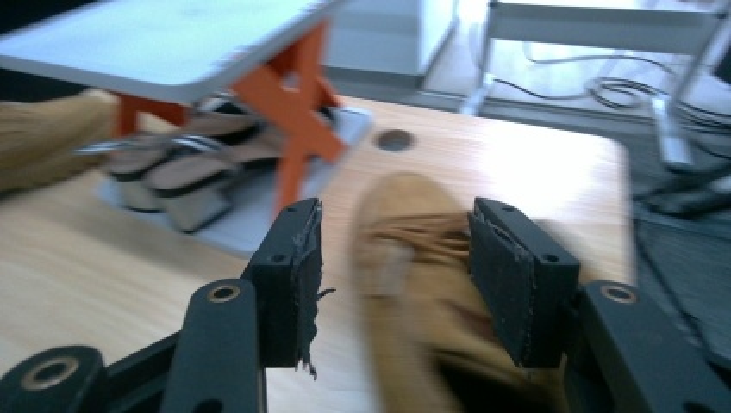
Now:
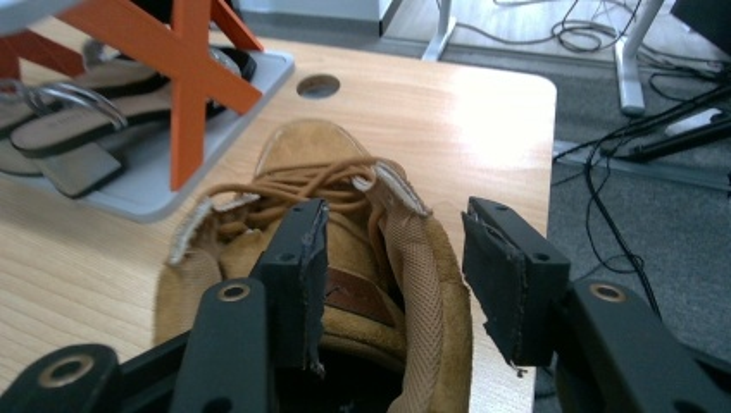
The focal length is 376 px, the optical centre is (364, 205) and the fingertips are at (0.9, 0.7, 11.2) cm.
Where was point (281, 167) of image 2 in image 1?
[395, 216]
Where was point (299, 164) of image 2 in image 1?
[409, 213]
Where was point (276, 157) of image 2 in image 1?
[385, 206]
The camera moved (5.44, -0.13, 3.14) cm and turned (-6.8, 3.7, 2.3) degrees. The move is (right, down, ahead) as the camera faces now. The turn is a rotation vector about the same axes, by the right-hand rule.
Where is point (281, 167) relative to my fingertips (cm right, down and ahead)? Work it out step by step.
In image 1: (395, 216)
Lens distortion: small
Corrected for the turn = (395, 216) rotated by (6.8, -3.7, -2.3) degrees = (370, 171)
Disparity in x = 370 − 281 = 89 px
Pixels from centre = 370 − 364 = 6 px
Depth = (focal length × move right − pixels from centre × move ahead) / disparity = (376 × 5.44 − 6 × 3.14) / 89 = (2045.44 − 18.84) / 89 = 2026.6 / 89 = 22.8 cm
Right of the camera = (x − centre x) × depth / focal length = (281 − 364) × 22.8 / 376 = -5.0 cm
Down from the camera = (y − centre y) × depth / focal length = (167 − 205) × 22.8 / 376 = -2.3 cm
Offset = (right, down, depth) − fingertips = (-5.0, -2.3, 22.8) − (0.9, 0.7, 11.2) = (-5.9, -3.0, 11.6) cm
Is that point where the fingertips would close? no
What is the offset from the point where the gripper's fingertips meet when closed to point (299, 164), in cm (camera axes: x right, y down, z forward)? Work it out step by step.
In image 1: (409, 213)
Lens distortion: small
Corrected for the turn = (409, 213) rotated by (6.8, -3.7, -2.3) degrees = (384, 167)
Disparity in x = 384 − 299 = 85 px
Pixels from centre = 384 − 364 = 20 px
Depth = (focal length × move right − pixels from centre × move ahead) / disparity = (376 × 5.44 − 20 × 3.14) / 85 = (2045.44 − 62.8) / 85 = 1982.64 / 85 = 23.3 cm
Right of the camera = (x − centre x) × depth / focal length = (299 − 364) × 23.3 / 376 = -4.0 cm
Down from the camera = (y − centre y) × depth / focal length = (164 − 205) × 23.3 / 376 = -2.5 cm
Offset = (right, down, depth) − fingertips = (-4.0, -2.5, 23.3) − (0.9, 0.7, 11.2) = (-4.9, -3.2, 12.1) cm
Is that point where the fingertips would close? no
